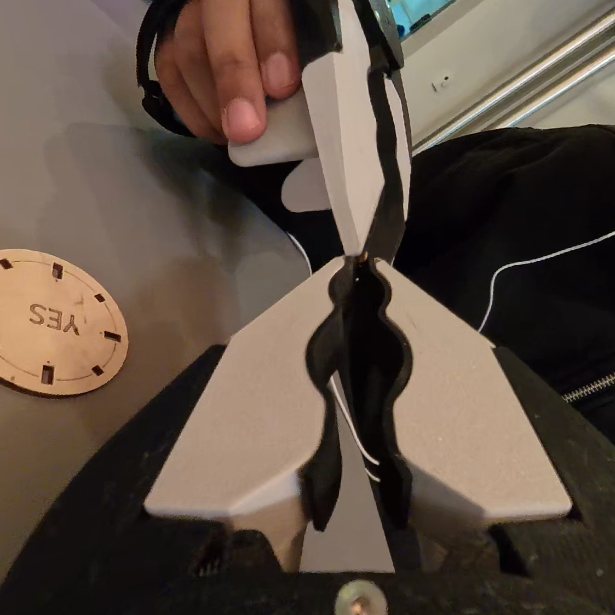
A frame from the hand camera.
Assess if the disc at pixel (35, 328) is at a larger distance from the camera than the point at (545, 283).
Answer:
Nope.
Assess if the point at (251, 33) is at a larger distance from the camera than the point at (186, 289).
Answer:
Nope.
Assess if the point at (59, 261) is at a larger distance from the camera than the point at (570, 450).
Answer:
Yep.
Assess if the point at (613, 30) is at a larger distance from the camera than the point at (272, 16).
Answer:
Yep.
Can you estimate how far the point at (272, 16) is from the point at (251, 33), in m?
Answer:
0.012 m.
